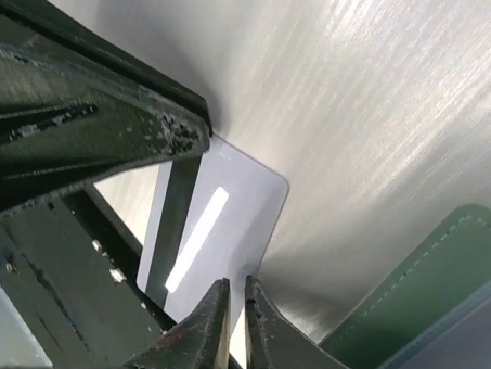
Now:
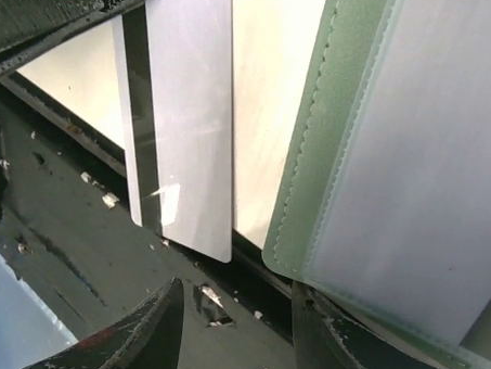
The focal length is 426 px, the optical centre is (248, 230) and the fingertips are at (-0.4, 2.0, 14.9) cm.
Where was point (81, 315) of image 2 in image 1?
[60, 345]
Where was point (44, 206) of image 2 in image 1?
[43, 243]
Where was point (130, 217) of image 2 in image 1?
[134, 296]
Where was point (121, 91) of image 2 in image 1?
[156, 200]
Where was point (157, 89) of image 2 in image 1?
[194, 209]
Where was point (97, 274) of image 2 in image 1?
[85, 320]
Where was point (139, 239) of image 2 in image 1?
[137, 317]
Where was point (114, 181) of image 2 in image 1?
[125, 258]
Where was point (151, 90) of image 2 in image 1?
[187, 208]
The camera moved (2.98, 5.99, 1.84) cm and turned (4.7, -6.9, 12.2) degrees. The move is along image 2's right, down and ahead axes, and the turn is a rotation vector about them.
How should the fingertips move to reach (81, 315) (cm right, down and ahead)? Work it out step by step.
Match in image 1: (60, 345)
Lens distortion: small
With the camera's turn undone = (60, 345) rotated by (-4.7, 6.9, -12.2) degrees = (145, 409)
Disparity in y = 409 − 315 = 94 px
Pixels from centre = 409 − 230 = 179 px
Depth = (focal length × move down − pixels from centre × move ahead) / disparity = (426 × 5.99 − 179 × 1.84) / 94 = (2551.74 − 329.36) / 94 = 2222.38 / 94 = 23.6 cm
Right of the camera = (x − centre x) × depth / focal length = (81 − 248) × 23.6 / 426 = -9.3 cm
Down from the camera = (y − centre y) × depth / focal length = (315 − 230) × 23.6 / 426 = 4.7 cm
Offset = (right, down, depth) − fingertips = (-9.3, 4.7, 23.6) − (-0.4, 2.0, 14.9) = (-8.9, 2.7, 8.7) cm
Between the fingers? no
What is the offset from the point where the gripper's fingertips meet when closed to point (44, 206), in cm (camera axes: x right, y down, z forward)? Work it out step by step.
Match in image 1: (43, 243)
Lens distortion: small
With the camera's turn undone = (43, 243) rotated by (-4.7, 6.9, -12.2) degrees = (112, 313)
Disparity in y = 313 − 206 = 107 px
Pixels from centre = 313 − 230 = 83 px
Depth = (focal length × move down − pixels from centre × move ahead) / disparity = (426 × 5.99 − 83 × 1.84) / 107 = (2551.74 − 152.72) / 107 = 2399.02 / 107 = 22.4 cm
Right of the camera = (x − centre x) × depth / focal length = (44 − 248) × 22.4 / 426 = -10.7 cm
Down from the camera = (y − centre y) × depth / focal length = (206 − 230) × 22.4 / 426 = -1.3 cm
Offset = (right, down, depth) − fingertips = (-10.7, -1.3, 22.4) − (-0.4, 2.0, 14.9) = (-10.3, -3.3, 7.5) cm
Between the fingers? no
